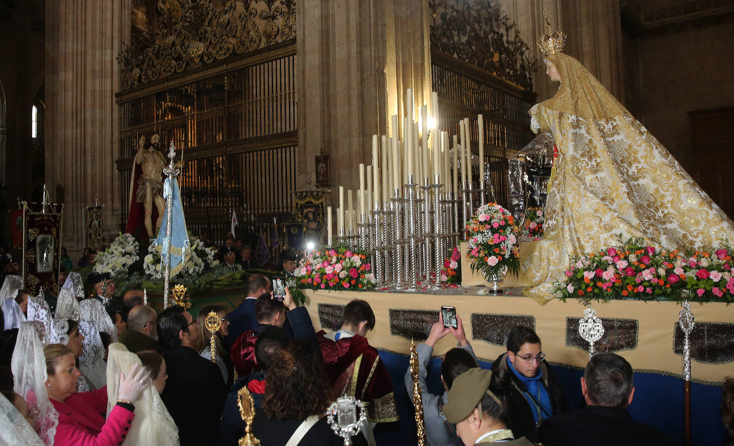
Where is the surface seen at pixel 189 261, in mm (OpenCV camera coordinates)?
(-2522, 554, 8172)

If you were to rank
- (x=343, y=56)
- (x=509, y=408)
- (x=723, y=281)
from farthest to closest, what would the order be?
(x=343, y=56) > (x=723, y=281) > (x=509, y=408)

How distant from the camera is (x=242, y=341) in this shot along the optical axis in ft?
11.3

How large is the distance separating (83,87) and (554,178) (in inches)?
574

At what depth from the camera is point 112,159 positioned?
50.9ft

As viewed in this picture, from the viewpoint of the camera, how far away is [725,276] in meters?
3.66

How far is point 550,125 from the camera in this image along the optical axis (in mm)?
5078

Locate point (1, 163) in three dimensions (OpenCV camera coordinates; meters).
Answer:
(-13.22, -2.17, 20.84)

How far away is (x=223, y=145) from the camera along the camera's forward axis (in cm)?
1254

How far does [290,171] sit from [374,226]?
5.71m

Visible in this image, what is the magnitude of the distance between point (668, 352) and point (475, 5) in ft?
38.1

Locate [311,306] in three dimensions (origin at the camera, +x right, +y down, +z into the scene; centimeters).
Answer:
(-56, 84, 581)

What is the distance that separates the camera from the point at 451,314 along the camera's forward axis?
3.36 metres

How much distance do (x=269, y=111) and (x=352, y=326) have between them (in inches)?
357

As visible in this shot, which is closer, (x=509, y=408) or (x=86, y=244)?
(x=509, y=408)

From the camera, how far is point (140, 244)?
936 cm

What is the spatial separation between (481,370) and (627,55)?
683 inches

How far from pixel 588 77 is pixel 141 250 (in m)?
7.18

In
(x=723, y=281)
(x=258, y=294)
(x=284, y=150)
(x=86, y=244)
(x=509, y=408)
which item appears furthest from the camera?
(x=86, y=244)

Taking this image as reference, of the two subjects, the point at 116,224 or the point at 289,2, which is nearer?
the point at 289,2

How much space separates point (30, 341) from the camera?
2.33 metres

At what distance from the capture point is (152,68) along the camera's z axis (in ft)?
48.1

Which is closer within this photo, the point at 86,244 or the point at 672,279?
the point at 672,279
